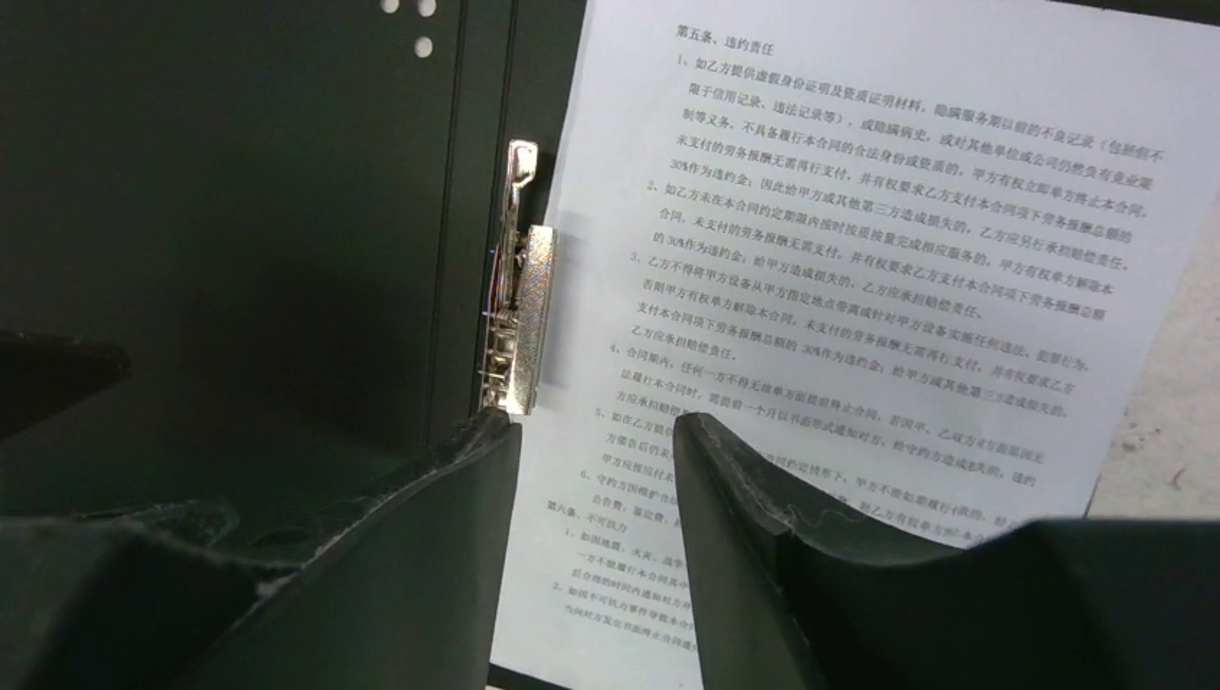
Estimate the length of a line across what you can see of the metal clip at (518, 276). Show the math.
Physical span ≈ 2.3 cm
Opposite edges: (492, 273), (551, 281)
Apparent span = √((551 - 492)² + (281 - 273)²) = 60 px
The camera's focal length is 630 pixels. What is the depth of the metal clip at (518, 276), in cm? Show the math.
Depth = focal length · physical span / apparent span = 630 · 2.3 / 60 = 24.1 cm
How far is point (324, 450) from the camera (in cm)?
27.9
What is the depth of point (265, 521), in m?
0.292
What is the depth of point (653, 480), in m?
0.249
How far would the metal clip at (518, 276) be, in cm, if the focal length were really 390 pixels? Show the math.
Depth = focal length · physical span / apparent span = 390 · 2.3 / 60 = 14.9 cm
